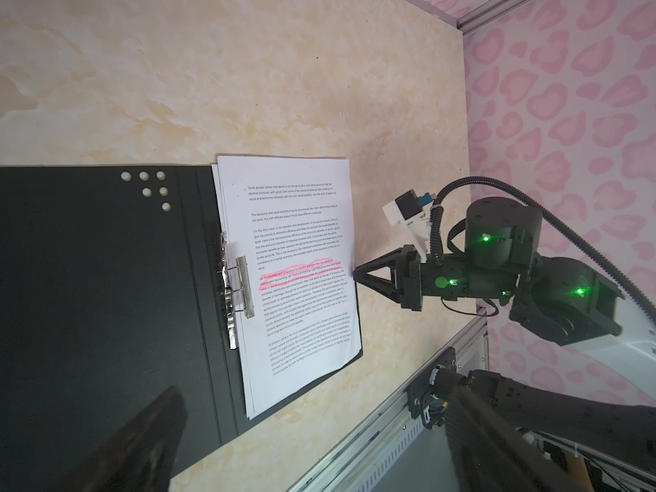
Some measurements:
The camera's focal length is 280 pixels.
Question: Pick the farther one: the spot at pixel 56,28 or the spot at pixel 294,137.
Answer: the spot at pixel 294,137

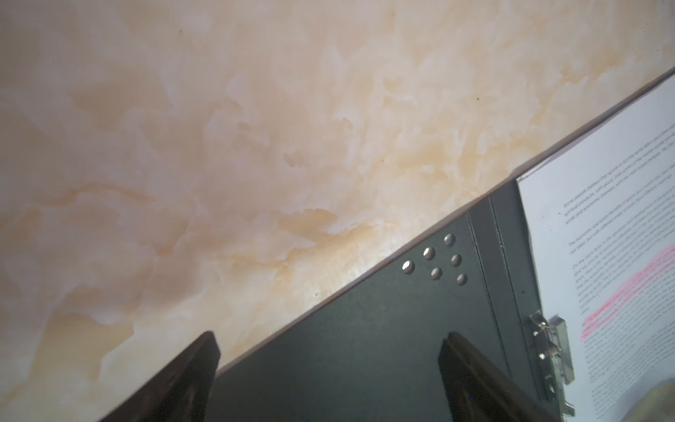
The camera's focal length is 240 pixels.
Question: Pick the farther one: the spot at pixel 219,104 or the spot at pixel 495,218.
Answer: the spot at pixel 495,218

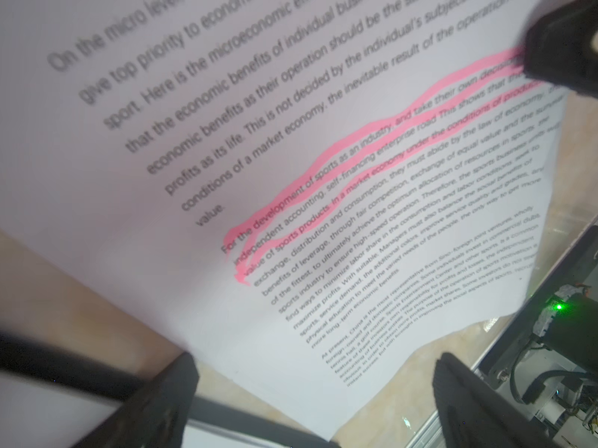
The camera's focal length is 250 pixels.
Question: Pick the farther one: the spot at pixel 447,270 or the spot at pixel 296,287.
Answer: the spot at pixel 447,270

